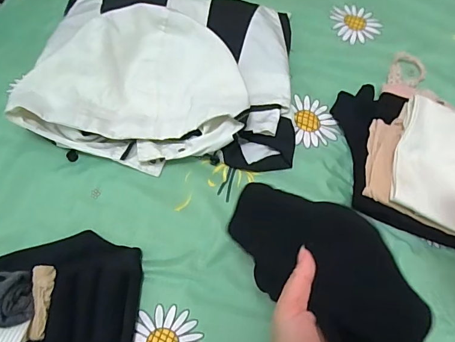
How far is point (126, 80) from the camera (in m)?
0.52
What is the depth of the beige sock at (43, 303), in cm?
41.8
